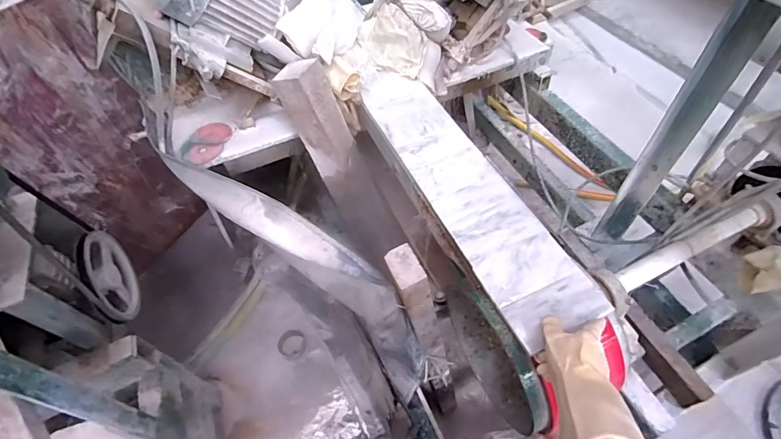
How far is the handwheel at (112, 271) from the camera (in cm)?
90.0
